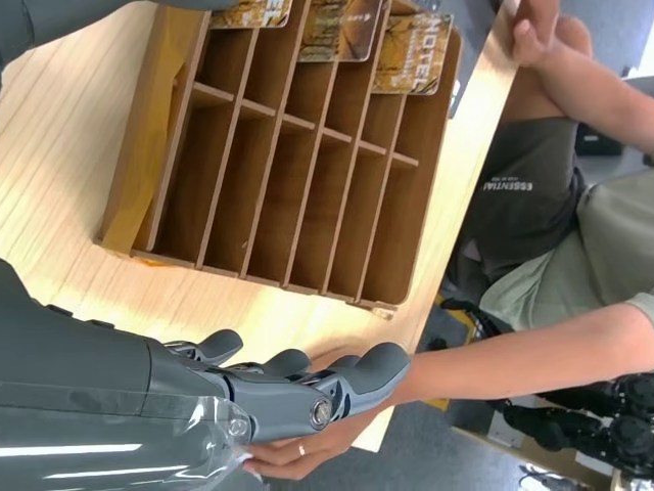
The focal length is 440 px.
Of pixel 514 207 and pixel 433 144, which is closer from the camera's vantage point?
pixel 433 144

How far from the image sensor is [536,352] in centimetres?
49.4

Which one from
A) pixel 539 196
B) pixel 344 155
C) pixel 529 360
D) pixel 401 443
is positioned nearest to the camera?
pixel 344 155

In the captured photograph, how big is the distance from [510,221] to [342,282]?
71.9cm

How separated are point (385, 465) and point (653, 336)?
5.860 ft

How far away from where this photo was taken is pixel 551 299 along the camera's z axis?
3.122 ft

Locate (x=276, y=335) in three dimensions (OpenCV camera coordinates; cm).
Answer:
(-4.8, 8.3, 40.7)

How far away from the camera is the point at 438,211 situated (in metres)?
0.57

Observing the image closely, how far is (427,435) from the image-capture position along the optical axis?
233.2 cm

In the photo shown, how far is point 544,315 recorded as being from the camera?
965 millimetres

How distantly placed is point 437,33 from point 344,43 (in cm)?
6.1

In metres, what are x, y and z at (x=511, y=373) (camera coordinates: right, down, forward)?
(0.196, 0.138, 0.482)

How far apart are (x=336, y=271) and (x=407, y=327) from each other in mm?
280

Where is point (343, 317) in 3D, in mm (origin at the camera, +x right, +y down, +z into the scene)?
(17, 76, 465)

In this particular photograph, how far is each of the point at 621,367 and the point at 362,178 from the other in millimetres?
430

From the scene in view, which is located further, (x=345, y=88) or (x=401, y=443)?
(x=401, y=443)

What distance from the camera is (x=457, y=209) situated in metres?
0.60

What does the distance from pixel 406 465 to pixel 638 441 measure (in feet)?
3.27

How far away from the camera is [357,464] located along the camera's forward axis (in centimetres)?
188.9

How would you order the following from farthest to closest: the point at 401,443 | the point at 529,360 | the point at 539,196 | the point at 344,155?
1. the point at 401,443
2. the point at 539,196
3. the point at 529,360
4. the point at 344,155

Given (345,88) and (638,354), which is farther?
(638,354)

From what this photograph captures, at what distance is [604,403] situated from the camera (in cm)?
192.6

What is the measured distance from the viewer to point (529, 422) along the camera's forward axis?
1911 millimetres
